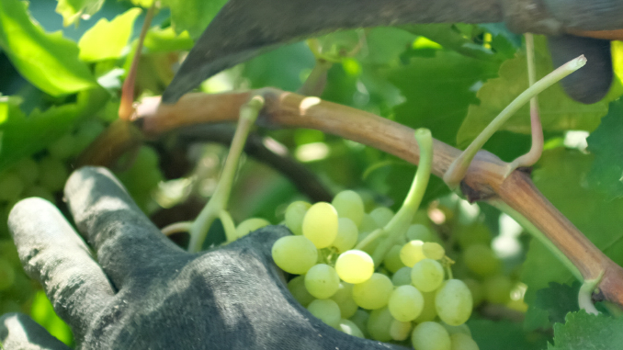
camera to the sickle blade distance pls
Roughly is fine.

Approx. 453 millimetres.

